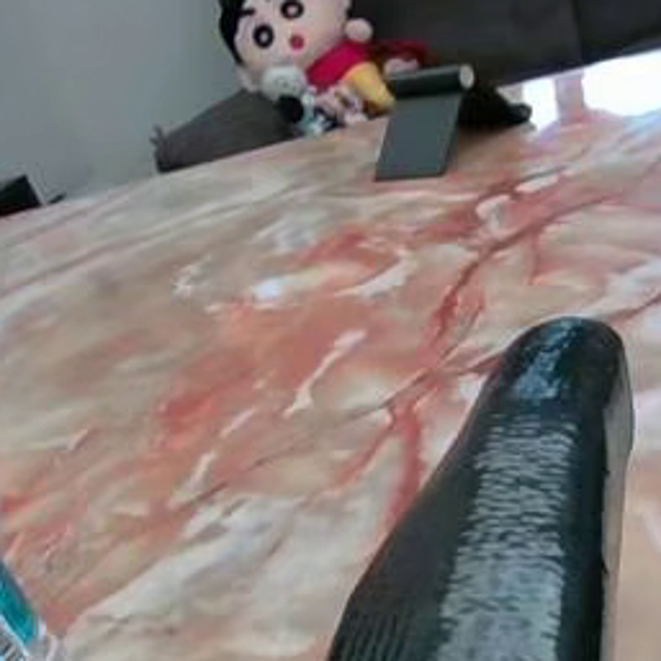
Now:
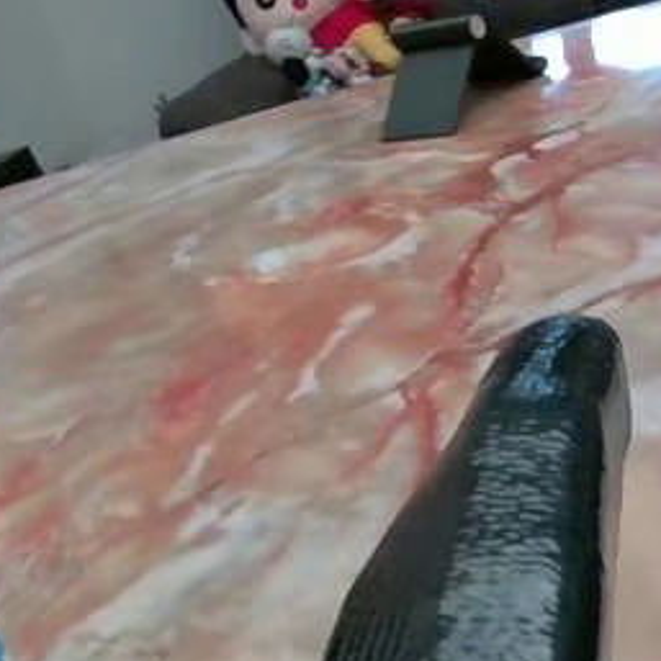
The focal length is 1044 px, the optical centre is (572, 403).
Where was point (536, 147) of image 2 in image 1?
[518, 189]
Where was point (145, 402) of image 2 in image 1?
[151, 415]
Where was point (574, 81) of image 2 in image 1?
[556, 128]
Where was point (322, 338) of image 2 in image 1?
[317, 359]
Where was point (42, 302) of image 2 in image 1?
[50, 323]
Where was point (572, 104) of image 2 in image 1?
[553, 149]
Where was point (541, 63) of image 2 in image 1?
[526, 110]
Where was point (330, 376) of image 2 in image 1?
[323, 394]
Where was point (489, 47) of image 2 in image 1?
[477, 95]
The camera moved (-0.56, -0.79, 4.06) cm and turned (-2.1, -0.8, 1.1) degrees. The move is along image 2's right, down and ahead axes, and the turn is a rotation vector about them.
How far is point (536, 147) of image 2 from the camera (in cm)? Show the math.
Match in image 1: (518, 189)
Lens distortion: small
Corrected for the turn = (518, 189) rotated by (2.1, 0.8, -1.1) degrees = (528, 150)
Parallax in x = 528 - 536 = -8 px, too small to triangulate
Depth by eye ≈ 59.2 cm
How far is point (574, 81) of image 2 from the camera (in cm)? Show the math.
Match in image 1: (556, 128)
Lens distortion: small
Corrected for the turn = (556, 128) rotated by (2.1, 0.8, -1.1) degrees = (565, 87)
Parallax in x = 565 - 574 = -9 px, too small to triangulate
Depth by eye ≈ 69.1 cm
